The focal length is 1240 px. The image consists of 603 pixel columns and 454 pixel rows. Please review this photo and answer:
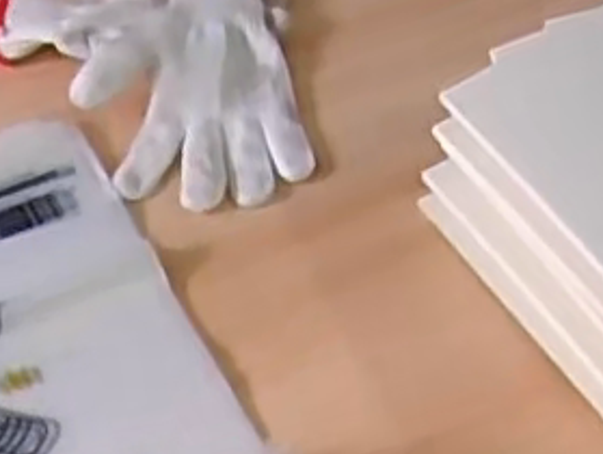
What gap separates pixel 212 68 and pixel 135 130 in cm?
6.9

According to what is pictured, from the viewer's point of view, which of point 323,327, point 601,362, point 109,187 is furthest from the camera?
point 109,187

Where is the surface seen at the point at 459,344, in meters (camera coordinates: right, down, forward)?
(0.093, 0.069, 0.720)

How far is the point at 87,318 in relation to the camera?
0.732 metres

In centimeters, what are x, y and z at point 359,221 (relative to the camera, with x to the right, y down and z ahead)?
(3.7, -0.3, 78.4)

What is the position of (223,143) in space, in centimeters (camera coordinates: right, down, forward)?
(-5.0, -5.4, 81.8)

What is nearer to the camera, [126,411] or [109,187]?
[126,411]

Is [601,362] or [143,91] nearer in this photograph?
[601,362]

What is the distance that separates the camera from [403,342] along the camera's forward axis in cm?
72.0

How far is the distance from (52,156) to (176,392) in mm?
205

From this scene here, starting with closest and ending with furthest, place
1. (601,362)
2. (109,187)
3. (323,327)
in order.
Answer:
(601,362) → (323,327) → (109,187)

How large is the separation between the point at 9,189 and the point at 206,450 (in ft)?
0.787

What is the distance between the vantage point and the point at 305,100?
0.870 metres

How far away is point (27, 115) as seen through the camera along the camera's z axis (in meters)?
0.853

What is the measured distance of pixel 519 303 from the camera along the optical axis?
725 millimetres

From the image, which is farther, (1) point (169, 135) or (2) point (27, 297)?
(1) point (169, 135)

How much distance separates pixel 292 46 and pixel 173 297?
0.798 feet

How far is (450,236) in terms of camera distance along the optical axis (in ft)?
2.534

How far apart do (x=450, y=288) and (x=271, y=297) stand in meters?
0.109

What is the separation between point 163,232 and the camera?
2.564 feet

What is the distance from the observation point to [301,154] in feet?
2.689

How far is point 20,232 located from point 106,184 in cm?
6.3

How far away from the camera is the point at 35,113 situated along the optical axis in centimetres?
85.5
